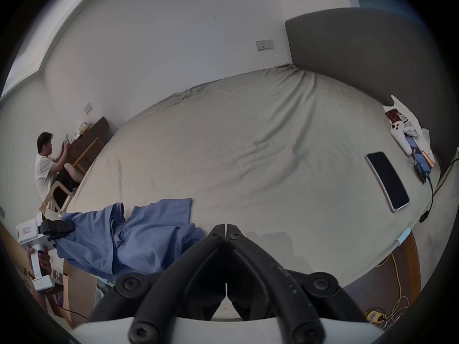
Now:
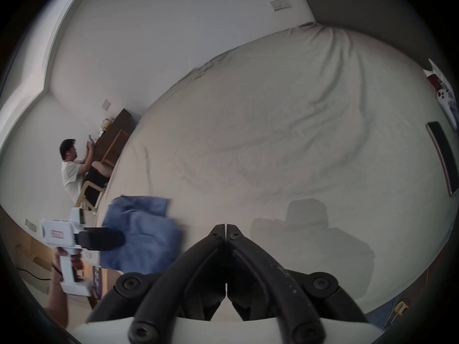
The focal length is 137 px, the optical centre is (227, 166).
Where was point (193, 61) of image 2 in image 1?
[175, 86]
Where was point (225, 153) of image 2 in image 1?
[183, 176]
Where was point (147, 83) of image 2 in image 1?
[129, 98]
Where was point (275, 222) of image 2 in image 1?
[211, 227]
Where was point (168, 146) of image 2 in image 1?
[140, 164]
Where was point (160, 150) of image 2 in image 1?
[133, 166]
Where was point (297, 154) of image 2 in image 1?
[234, 181]
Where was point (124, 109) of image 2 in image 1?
[103, 117]
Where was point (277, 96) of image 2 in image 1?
[231, 135]
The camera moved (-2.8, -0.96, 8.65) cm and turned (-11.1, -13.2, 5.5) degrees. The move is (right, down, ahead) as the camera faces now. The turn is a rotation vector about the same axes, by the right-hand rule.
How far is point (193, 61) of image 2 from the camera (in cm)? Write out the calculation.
Match in image 1: (175, 86)
Lens distortion: too large to triangulate
Depth by eye ≈ 101.6 cm
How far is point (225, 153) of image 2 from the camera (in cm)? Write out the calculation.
Match in image 1: (183, 176)
Lens distortion: small
With the camera's turn undone = (183, 176) rotated by (11.1, 13.2, -5.5) degrees = (216, 152)
Shift in x = 216 - 225 = -9 px, too small to triangulate
Depth by eye ≈ 27.9 cm
